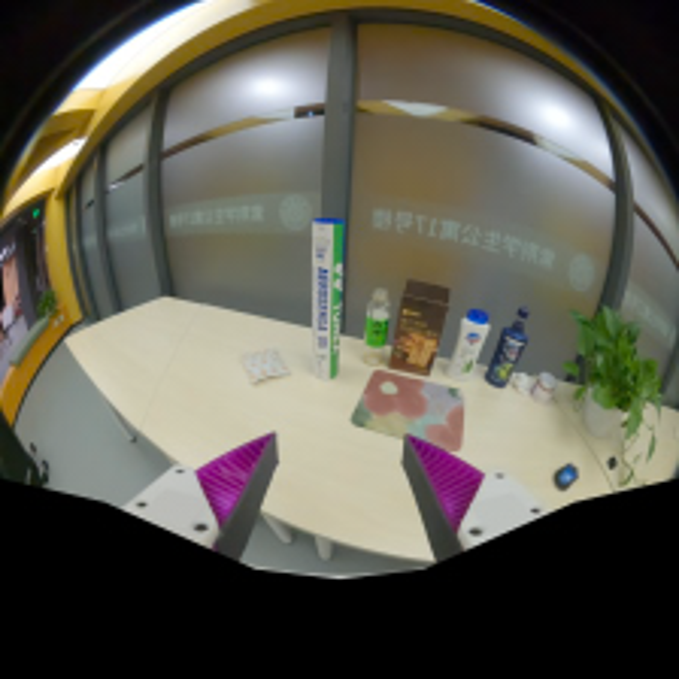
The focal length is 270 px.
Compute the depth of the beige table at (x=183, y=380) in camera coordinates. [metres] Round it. ~0.64 metres
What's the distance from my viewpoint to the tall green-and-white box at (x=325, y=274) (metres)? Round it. ~0.53 metres
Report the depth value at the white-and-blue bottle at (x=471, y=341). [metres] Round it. ~0.62 metres
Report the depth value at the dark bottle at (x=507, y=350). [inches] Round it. ~23 inches
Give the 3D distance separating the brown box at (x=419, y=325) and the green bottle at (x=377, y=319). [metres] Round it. ~0.11 metres
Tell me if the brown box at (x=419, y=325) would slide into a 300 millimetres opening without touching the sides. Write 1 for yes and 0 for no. 1
